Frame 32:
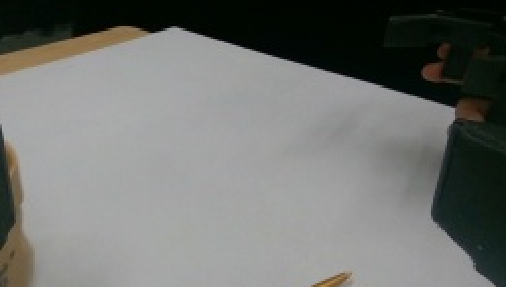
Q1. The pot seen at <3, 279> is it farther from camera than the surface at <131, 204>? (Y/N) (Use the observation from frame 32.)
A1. N

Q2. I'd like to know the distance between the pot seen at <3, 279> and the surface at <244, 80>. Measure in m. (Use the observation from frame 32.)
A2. roughly 0.399 m

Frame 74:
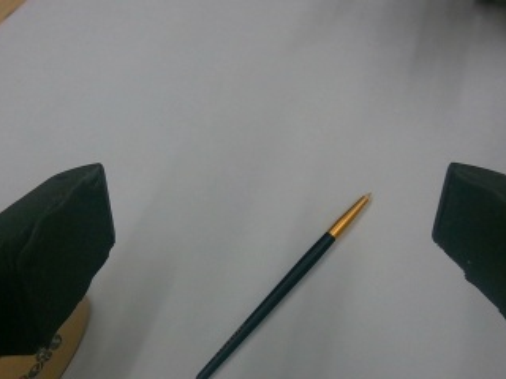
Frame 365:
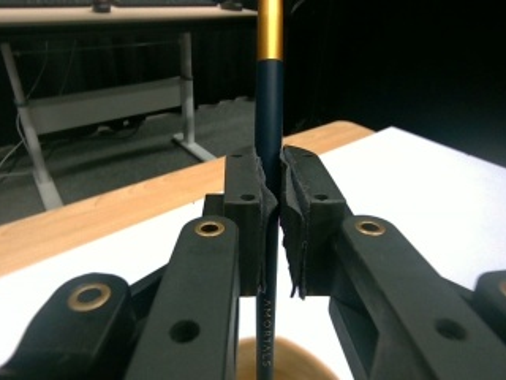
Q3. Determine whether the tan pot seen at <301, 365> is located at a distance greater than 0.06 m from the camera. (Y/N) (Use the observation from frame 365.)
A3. Y

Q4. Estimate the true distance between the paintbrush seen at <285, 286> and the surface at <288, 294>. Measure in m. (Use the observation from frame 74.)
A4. roughly 0.005 m

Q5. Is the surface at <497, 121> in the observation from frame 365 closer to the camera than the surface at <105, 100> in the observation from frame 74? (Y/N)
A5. N

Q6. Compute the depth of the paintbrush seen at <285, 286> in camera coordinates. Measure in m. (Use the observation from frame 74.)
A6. roughly 0.197 m

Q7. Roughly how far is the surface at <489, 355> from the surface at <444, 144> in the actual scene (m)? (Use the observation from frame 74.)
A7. roughly 0.135 m

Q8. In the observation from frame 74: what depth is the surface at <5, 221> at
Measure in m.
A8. roughly 0.061 m

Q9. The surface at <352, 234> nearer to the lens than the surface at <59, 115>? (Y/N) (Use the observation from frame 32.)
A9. Y

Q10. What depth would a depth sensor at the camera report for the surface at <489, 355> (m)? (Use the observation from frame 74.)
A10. roughly 0.177 m

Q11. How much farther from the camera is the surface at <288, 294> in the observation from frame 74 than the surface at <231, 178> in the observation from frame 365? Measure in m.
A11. 0.111 m

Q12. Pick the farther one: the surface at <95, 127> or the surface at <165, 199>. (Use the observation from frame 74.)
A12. the surface at <95, 127>

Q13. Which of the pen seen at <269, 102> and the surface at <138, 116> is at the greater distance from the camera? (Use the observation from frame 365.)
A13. the surface at <138, 116>

